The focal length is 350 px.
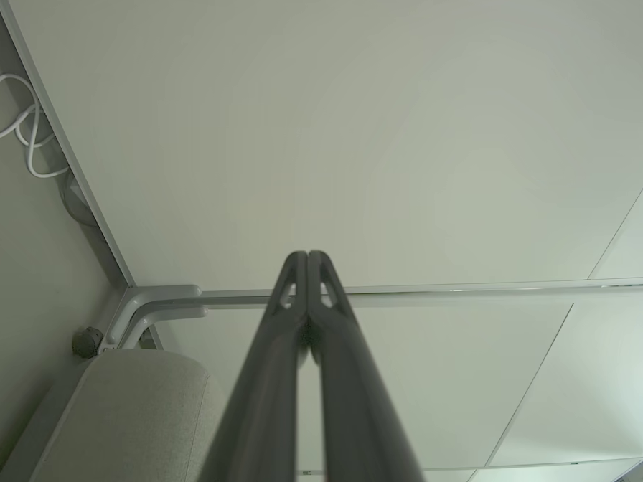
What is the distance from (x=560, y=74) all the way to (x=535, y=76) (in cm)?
4.4

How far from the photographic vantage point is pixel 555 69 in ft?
1.979

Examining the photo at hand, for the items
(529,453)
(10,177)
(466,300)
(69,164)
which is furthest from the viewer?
(529,453)

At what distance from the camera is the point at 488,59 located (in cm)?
59.1

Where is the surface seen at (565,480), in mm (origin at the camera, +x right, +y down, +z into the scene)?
(1121, 1106, 1584)

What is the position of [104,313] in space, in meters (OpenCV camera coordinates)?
(-0.539, 0.179, 0.859)

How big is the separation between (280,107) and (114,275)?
639 millimetres

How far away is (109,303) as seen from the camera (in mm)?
879

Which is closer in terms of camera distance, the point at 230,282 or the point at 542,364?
the point at 230,282

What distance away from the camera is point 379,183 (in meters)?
0.724

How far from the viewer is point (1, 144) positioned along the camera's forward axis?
1.926 ft

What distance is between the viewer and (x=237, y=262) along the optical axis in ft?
2.741

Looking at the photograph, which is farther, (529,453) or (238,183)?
(529,453)

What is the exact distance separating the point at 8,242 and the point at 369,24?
28.40 inches

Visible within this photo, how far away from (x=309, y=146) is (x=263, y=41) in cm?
19.5

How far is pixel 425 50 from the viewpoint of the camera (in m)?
0.580

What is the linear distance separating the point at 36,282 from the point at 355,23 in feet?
2.443

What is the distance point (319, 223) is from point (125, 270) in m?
0.488

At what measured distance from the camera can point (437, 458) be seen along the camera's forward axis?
4.910ft

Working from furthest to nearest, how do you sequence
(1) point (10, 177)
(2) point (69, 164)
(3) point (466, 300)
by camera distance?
(3) point (466, 300), (2) point (69, 164), (1) point (10, 177)

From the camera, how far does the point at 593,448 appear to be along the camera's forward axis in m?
1.462

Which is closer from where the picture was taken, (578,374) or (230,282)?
(230,282)

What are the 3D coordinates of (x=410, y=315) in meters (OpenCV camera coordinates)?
(0.241, 0.204, 0.960)
